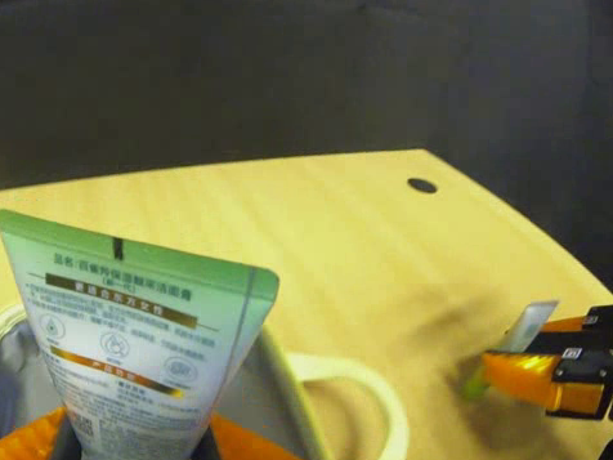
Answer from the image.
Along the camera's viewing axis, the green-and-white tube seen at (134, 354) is 7.2 centimetres out.
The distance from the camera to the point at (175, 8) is 41.7 centimetres.
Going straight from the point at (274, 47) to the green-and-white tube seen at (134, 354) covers 54.4 centimetres.
